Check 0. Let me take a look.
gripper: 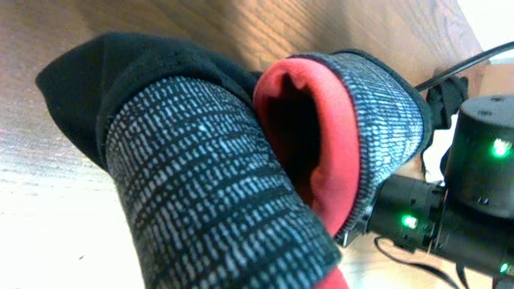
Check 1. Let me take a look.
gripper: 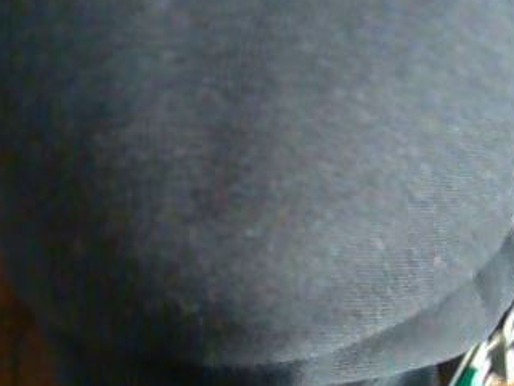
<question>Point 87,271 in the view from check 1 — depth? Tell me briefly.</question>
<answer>Depth: 5.9 centimetres.</answer>
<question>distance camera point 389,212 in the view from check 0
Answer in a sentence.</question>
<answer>It's roughly 20.7 centimetres from the lens.</answer>
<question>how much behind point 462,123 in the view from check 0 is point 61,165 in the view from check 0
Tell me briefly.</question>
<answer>2.9 centimetres behind.</answer>
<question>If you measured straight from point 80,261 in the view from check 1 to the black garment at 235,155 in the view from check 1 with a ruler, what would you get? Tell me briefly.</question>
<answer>About 2.2 centimetres apart.</answer>
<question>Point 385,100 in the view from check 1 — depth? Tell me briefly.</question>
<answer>Looks like 6.7 centimetres.</answer>
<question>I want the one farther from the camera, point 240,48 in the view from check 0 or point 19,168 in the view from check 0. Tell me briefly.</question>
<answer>Looks like point 240,48 in the view from check 0.</answer>
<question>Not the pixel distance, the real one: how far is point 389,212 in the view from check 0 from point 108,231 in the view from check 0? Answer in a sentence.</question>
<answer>That's roughly 22.9 centimetres.</answer>
